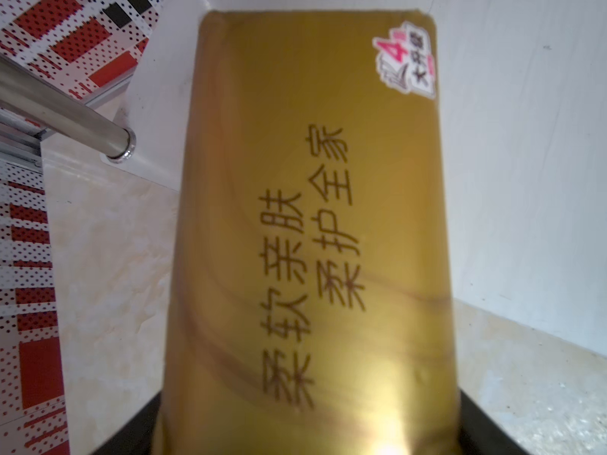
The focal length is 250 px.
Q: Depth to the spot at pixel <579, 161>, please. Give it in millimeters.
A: 139 millimeters
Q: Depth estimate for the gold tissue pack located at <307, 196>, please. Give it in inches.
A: 2.4 inches
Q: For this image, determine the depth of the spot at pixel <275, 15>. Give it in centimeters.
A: 7.1 centimeters
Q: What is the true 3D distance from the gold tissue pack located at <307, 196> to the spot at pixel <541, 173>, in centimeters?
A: 16.0 centimeters
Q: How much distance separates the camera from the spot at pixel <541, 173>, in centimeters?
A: 14.3 centimeters
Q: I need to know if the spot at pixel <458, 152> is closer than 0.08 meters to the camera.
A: no
